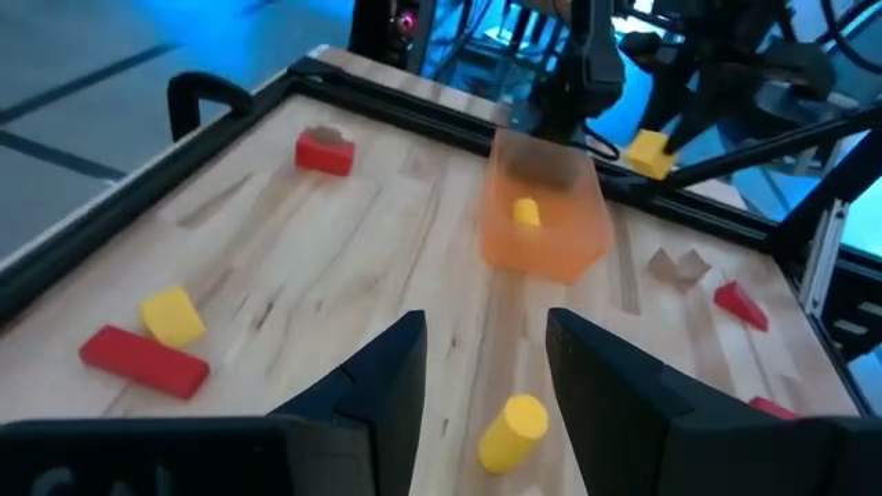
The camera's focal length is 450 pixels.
Prompt: Would a gripper moving from the red block near x=120, y=352 to the yellow cylinder near x=518, y=427 need to go leftward in the frame?
Response: No.

Prompt: Suppose someone rolled the yellow cylinder near x=518, y=427 directly at the red block near x=120, y=352. Would it head toward the right or left of the photo?
Response: Left.

